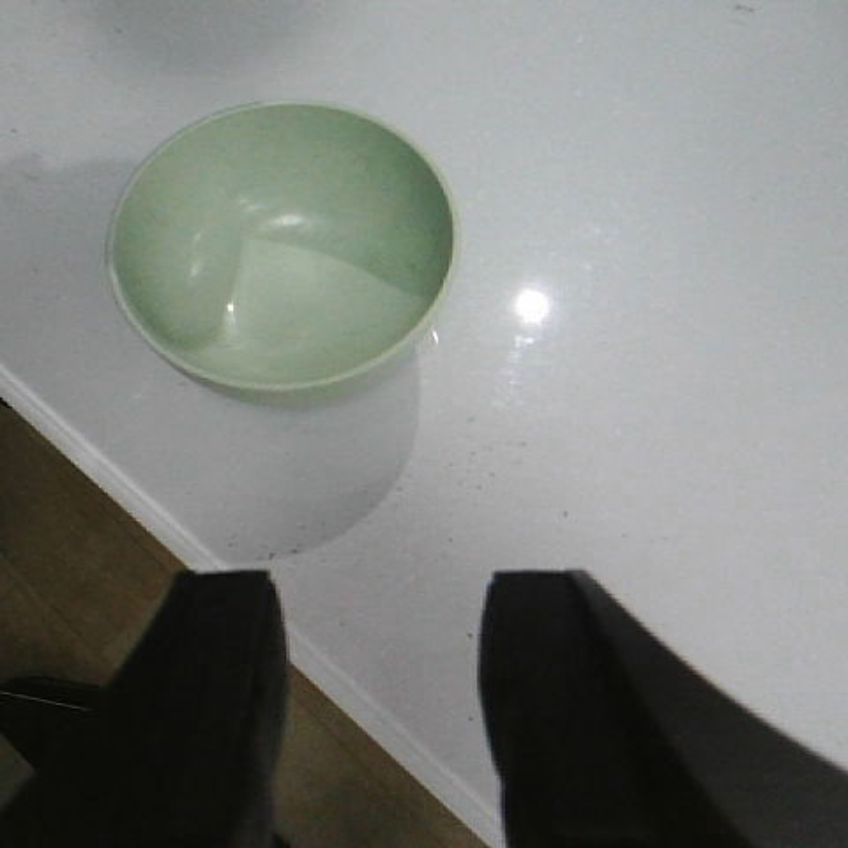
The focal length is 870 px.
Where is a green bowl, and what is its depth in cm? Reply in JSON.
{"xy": [283, 234], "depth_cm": 37.9}
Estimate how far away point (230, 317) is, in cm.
36.8
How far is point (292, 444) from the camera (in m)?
0.358
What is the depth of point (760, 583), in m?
0.331
